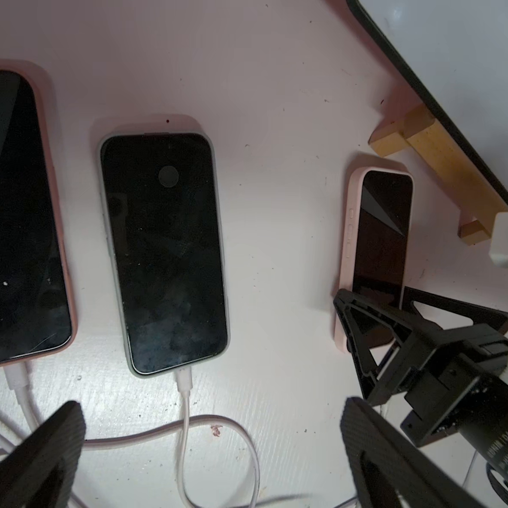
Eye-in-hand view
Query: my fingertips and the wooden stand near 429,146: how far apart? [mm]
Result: 225
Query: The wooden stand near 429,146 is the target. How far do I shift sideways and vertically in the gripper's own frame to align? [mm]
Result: 155 right, 56 up
